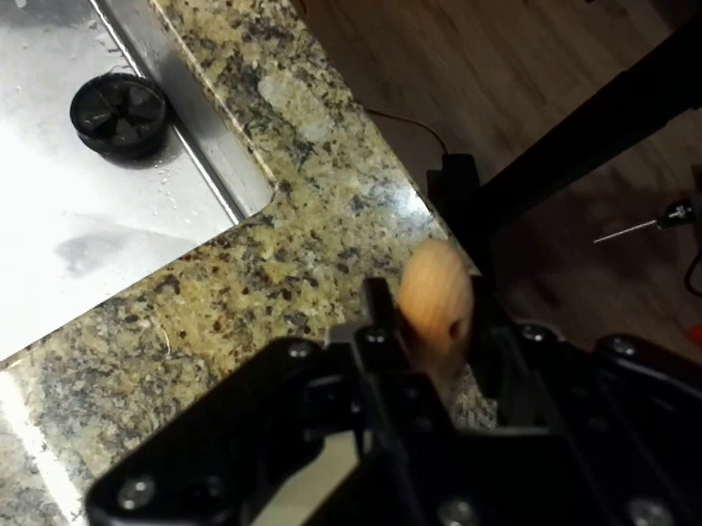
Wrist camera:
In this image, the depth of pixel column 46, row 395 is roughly 307 millimeters.
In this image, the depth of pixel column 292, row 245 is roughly 358 millimeters.
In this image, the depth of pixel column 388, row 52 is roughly 1421 millimeters.
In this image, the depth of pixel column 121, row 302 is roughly 327 millimeters.
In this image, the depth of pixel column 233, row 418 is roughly 97 millimeters.
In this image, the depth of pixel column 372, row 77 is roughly 1395 millimeters.
